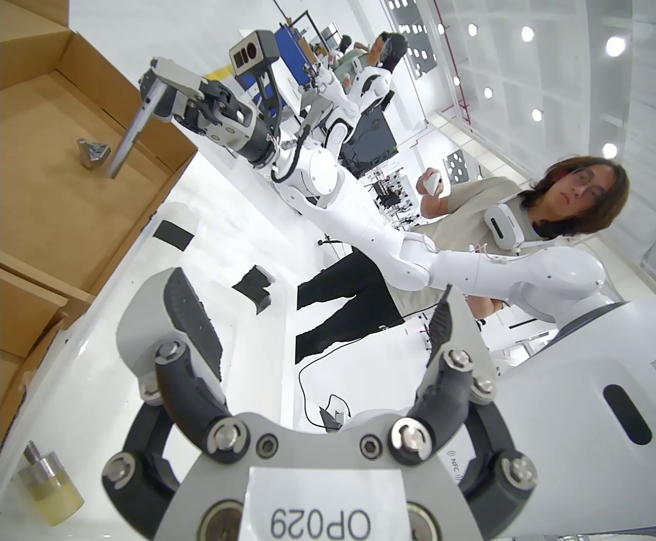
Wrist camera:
[request] How far does point (459, 63) lie from the point of view of this shot, in mm?
[reply] 4688
[request] Which sits in front relative to the camera, point (501, 285) or point (267, 77)?
[reply] point (267, 77)
[request] Where along the depth axis is point (528, 334), counting from the camera, in mm?
[reply] 4219
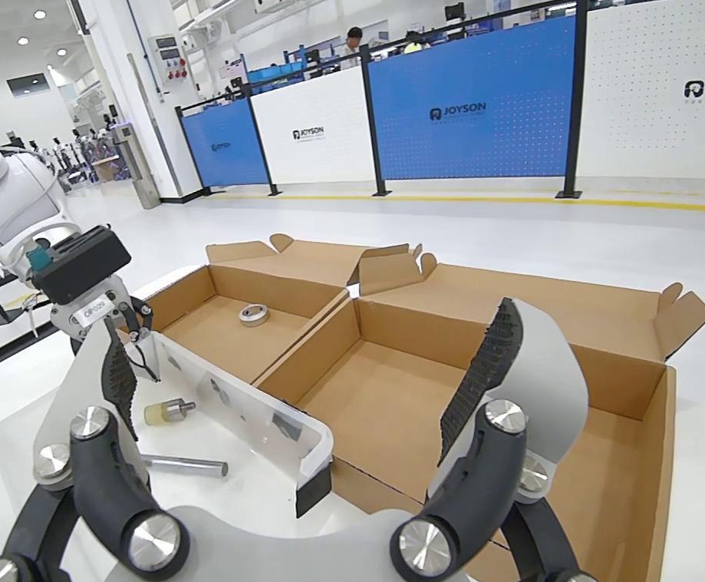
[request] How far does point (202, 170) lie from the point of view of this shot, in mm?
[reply] 4151
[request] Which sits in front relative to the camera, point (703, 101) or point (178, 410)?
[reply] point (178, 410)
[request] Where along the depth axis is the metal pin near (163, 413), counting from the camera, in mm?
[reply] 424
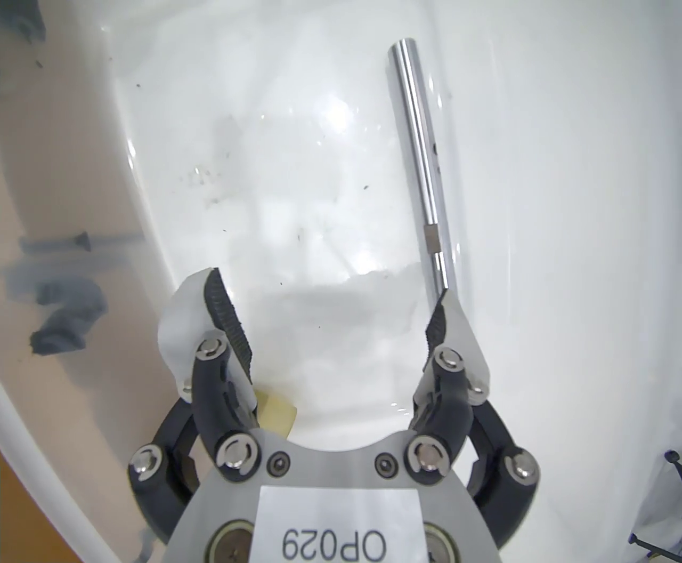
[request] How far does the steel rod near (421, 160) lie from the point of view of this shot, in mm?
[reply] 135
[request] Which sits in front relative to the camera, point (570, 197) or point (64, 105)?
[reply] point (64, 105)
[request] Where along the depth axis is point (297, 307), counting from the camera, in mm?
[reply] 155
